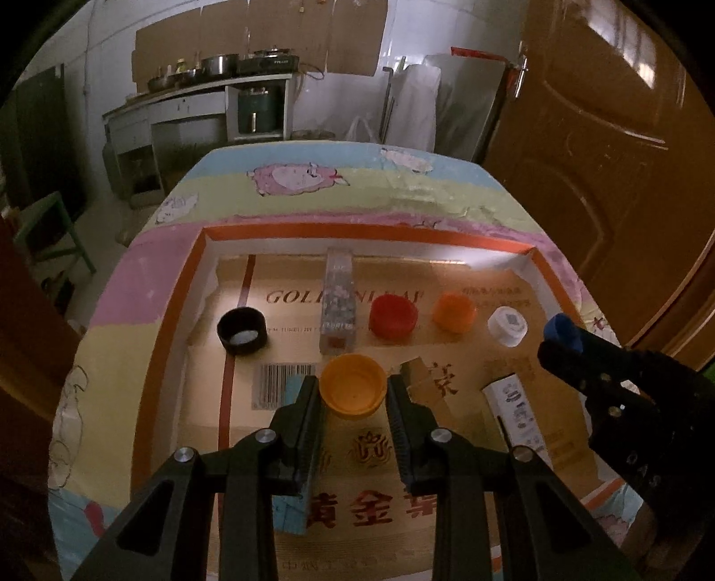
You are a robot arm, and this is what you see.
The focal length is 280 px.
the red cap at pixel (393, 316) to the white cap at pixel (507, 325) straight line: 8.4 cm.
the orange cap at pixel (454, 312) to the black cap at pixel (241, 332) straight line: 13.8 cm.
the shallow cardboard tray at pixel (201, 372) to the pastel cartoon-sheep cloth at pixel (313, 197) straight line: 21.9 cm.
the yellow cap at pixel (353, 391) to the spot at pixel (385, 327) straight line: 5.6 cm.
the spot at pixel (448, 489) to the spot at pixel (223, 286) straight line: 18.7 cm.
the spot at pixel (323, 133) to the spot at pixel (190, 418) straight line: 189.9 cm.
